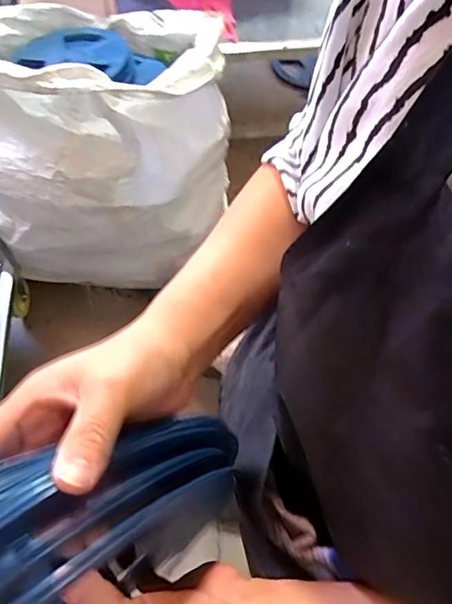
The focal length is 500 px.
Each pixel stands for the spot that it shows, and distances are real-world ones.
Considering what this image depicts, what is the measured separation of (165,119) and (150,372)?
0.912 metres

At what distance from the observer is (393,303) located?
226 millimetres

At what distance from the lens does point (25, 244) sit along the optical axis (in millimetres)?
1188

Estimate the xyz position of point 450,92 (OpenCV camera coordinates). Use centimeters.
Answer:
(8.6, -8.1, 19.2)

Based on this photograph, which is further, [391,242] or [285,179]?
[285,179]

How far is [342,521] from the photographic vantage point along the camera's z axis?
28.2cm

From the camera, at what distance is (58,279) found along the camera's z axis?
1.371m

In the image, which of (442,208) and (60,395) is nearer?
(442,208)

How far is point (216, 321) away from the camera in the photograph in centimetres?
31.2

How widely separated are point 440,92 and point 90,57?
1193 millimetres

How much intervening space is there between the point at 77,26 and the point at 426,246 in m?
1.333

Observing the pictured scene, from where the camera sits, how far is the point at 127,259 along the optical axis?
4.160 ft

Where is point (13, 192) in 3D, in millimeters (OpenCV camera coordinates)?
(-476, -245, 1108)

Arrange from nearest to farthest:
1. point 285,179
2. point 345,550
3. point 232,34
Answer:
point 345,550
point 285,179
point 232,34

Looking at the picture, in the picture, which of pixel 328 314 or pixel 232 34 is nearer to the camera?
pixel 328 314

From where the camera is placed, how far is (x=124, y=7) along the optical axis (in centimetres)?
125.5

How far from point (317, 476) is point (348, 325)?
3.84 inches

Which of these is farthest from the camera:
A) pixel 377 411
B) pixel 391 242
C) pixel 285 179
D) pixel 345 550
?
pixel 285 179

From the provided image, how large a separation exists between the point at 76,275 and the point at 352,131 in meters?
1.160

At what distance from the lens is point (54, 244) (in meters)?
1.189

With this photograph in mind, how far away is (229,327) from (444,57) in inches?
7.55

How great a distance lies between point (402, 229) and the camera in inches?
8.46

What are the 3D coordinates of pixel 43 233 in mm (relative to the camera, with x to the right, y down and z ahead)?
(-428, -161, 1161)
